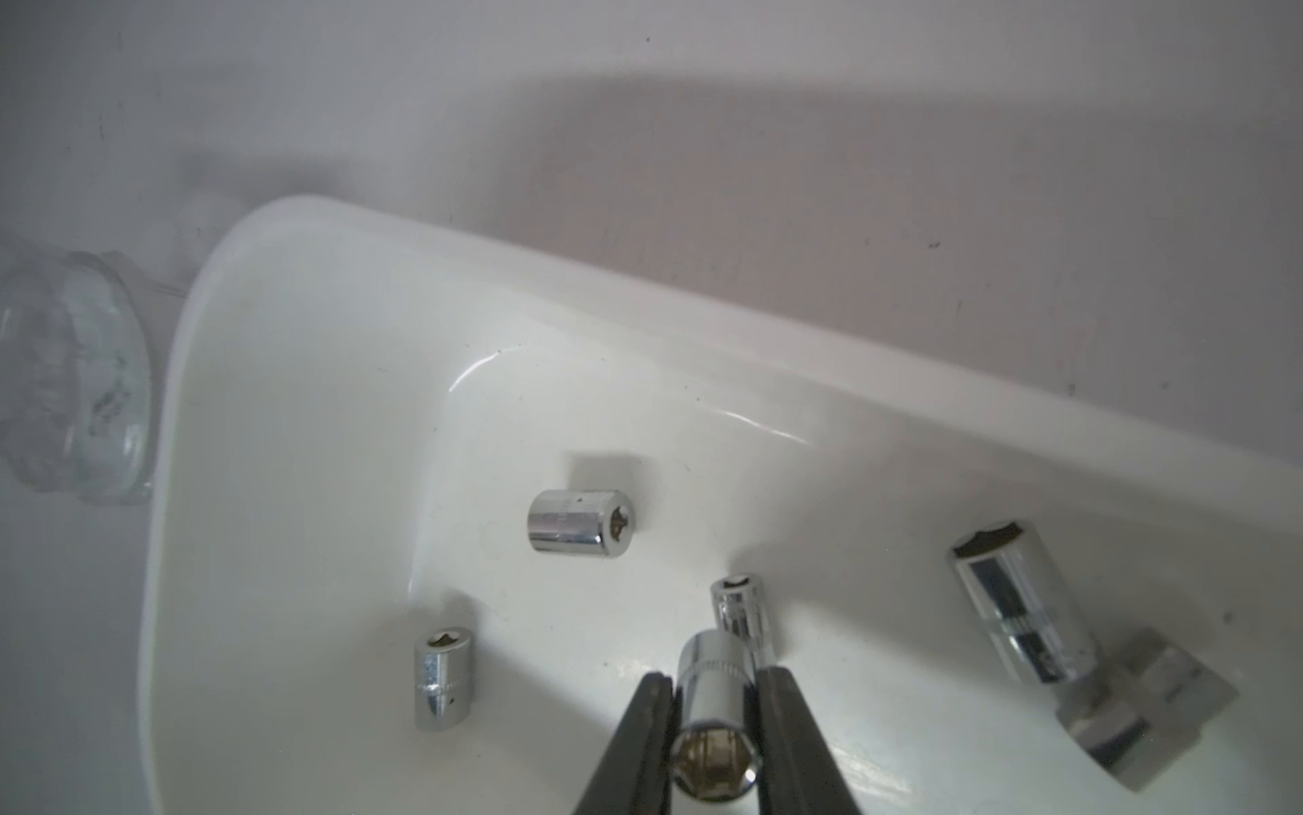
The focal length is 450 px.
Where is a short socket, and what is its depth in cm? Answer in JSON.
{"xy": [445, 672], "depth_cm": 15.0}
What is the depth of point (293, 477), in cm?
12.6
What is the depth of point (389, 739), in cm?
15.2
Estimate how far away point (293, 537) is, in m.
0.13
